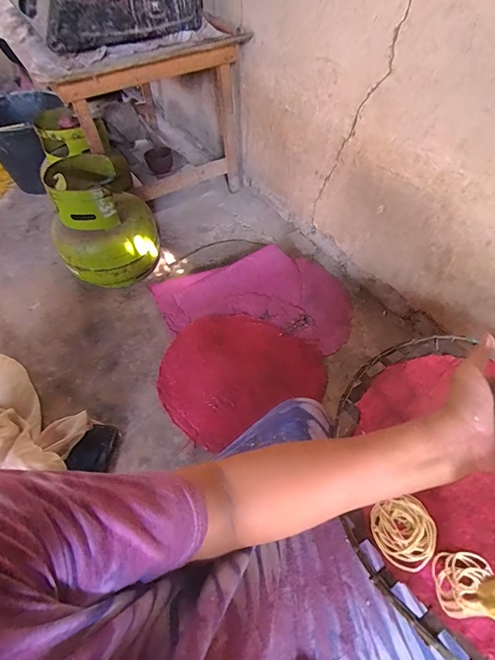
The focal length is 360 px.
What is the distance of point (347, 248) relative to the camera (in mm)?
997

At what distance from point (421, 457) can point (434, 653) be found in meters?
0.239

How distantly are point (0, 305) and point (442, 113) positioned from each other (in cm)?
120.2

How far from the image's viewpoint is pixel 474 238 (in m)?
0.676

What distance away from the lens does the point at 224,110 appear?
1198mm

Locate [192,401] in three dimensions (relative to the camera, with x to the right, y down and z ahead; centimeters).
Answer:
(-12.1, 15.9, 79.8)

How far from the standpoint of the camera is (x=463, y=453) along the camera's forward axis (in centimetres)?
32.4

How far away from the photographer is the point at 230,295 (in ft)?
3.243

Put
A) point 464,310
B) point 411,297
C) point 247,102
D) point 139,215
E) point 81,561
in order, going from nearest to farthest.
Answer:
point 81,561 < point 464,310 < point 411,297 < point 139,215 < point 247,102

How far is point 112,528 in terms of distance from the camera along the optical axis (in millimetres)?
238

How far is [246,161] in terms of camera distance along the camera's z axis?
126.5 cm

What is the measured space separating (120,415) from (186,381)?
159mm

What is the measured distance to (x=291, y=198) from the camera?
114.1 cm

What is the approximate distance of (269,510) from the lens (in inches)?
13.26

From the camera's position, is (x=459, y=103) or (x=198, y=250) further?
(x=198, y=250)

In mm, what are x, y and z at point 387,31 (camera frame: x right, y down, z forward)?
(252, -537, 650)

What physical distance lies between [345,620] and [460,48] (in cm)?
81.7

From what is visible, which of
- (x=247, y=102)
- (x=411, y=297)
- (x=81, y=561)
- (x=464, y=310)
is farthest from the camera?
(x=247, y=102)

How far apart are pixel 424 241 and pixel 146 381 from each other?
0.689 meters

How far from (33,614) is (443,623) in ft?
1.222

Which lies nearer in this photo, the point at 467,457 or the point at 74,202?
the point at 467,457

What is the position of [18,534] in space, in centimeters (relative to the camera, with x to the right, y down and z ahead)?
(-12.4, 11.1, 19.6)

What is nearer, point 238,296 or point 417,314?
point 417,314
